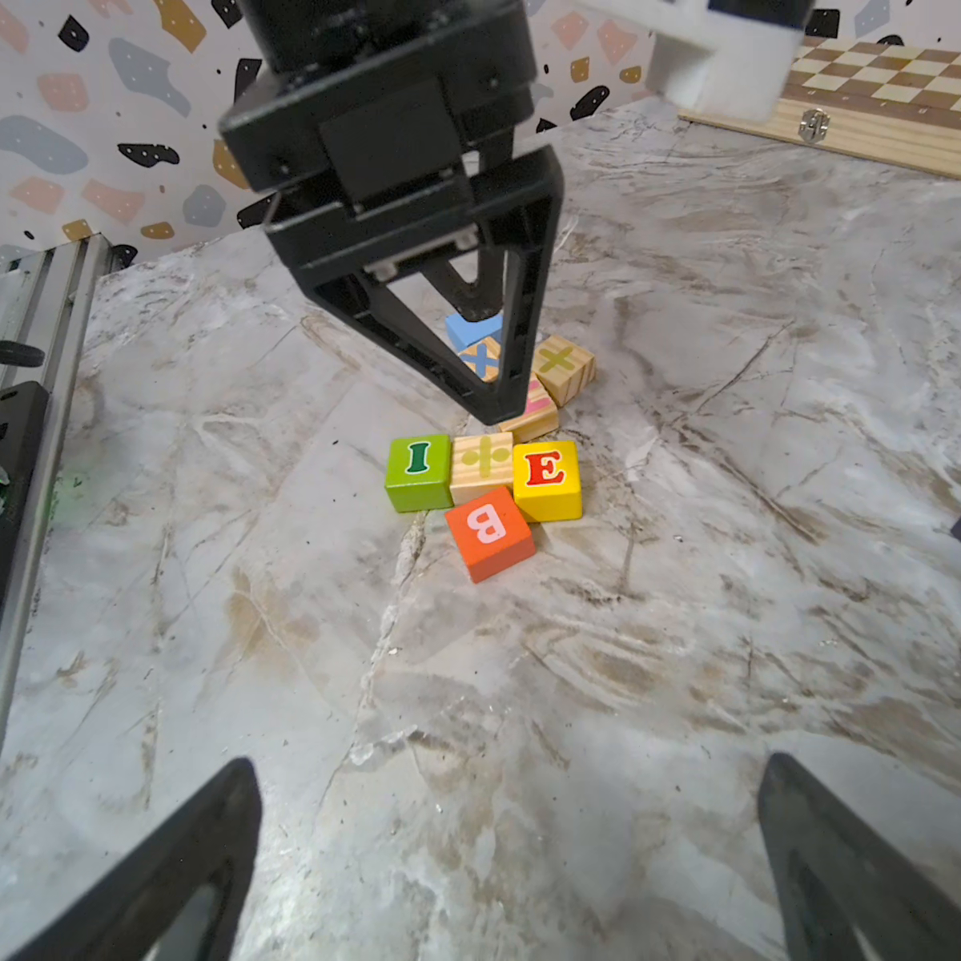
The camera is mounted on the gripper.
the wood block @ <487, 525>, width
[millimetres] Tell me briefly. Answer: I'd put it at 29mm.
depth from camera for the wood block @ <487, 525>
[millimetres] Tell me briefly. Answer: I'd estimate 228mm.
